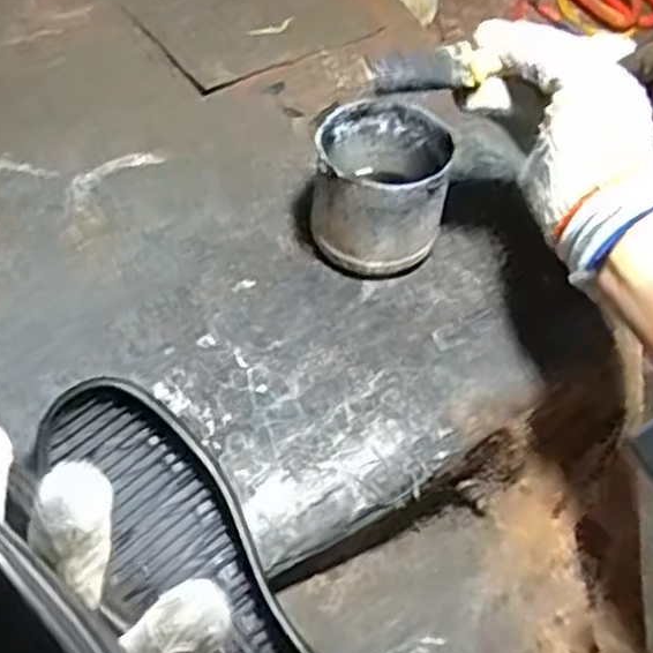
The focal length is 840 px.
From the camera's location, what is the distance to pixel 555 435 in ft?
2.002

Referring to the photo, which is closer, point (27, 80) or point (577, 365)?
point (577, 365)

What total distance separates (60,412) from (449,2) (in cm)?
58.8

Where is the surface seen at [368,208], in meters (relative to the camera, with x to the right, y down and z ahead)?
(0.027, -0.076, 0.538)

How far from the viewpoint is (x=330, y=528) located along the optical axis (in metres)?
0.503

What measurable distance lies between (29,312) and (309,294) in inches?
7.41

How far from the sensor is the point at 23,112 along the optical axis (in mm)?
678

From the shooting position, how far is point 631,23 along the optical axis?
846mm

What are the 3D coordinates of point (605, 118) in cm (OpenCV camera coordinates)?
(15.0, -11.2, 45.0)

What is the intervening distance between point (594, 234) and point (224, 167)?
31.4cm

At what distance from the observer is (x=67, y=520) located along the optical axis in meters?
0.255

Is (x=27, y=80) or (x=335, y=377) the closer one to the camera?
(x=335, y=377)

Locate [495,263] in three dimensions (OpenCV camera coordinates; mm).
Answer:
(123, -46, 609)

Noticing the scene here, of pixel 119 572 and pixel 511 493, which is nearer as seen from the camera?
pixel 119 572

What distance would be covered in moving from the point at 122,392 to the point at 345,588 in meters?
0.189

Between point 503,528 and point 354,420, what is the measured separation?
5.95 inches

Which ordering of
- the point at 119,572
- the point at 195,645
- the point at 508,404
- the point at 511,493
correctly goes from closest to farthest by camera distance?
1. the point at 195,645
2. the point at 119,572
3. the point at 508,404
4. the point at 511,493

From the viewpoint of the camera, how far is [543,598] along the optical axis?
1.846 ft

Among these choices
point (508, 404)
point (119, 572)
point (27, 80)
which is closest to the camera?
point (119, 572)

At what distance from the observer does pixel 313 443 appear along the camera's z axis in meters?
0.515

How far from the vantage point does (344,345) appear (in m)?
0.561

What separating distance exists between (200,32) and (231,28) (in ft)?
0.094

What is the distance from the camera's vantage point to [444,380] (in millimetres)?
547
